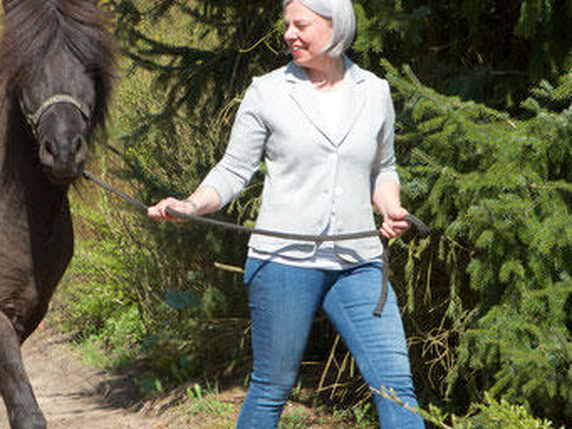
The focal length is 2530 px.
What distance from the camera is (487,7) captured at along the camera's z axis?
44.9 ft

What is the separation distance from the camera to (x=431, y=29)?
13709mm

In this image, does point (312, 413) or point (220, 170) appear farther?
point (312, 413)

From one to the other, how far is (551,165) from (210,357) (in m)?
6.11

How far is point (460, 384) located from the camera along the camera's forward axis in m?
14.1

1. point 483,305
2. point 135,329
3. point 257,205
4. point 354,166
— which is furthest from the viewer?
point 135,329

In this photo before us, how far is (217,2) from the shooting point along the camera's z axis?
15939mm

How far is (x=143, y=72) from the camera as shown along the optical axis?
2248 cm

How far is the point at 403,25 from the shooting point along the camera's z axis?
1264 centimetres

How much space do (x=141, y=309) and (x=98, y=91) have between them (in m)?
9.40

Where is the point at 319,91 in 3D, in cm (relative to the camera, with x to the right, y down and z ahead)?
(13, -49, 1002)

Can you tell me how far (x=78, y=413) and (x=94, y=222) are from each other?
4685 mm

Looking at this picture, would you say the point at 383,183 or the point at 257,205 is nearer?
the point at 383,183

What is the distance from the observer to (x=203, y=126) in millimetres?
16558

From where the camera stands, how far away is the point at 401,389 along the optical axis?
9823 millimetres

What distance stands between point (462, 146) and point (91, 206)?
39.5ft

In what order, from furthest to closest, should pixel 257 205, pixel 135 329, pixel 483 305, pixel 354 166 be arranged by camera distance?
pixel 135 329, pixel 257 205, pixel 483 305, pixel 354 166

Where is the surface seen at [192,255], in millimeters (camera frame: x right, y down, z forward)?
(-629, 275, 16941)

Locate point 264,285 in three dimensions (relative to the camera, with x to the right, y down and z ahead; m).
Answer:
(-0.09, 0.28, 10.02)

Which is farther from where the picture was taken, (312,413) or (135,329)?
(135,329)

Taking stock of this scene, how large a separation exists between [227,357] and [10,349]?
667 centimetres

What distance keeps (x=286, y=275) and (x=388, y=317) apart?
43cm

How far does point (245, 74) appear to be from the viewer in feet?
51.2
